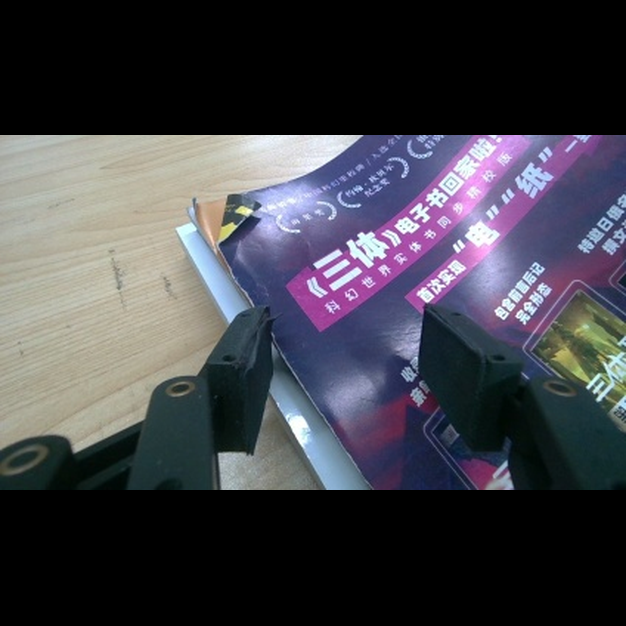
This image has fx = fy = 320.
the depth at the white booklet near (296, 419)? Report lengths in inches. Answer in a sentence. That's 3.6 inches.
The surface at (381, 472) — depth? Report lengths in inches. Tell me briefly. Depth: 3.2 inches.
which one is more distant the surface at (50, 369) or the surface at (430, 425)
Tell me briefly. Farther: the surface at (50, 369)
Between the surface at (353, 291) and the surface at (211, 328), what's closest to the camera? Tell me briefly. the surface at (353, 291)
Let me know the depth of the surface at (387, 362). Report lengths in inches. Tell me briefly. Somewhere near 3.8 inches.
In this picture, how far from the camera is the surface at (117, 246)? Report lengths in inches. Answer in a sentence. I'd say 6.7 inches.
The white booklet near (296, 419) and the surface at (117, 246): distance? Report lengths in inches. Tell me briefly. Roughly 5.6 inches in a straight line.
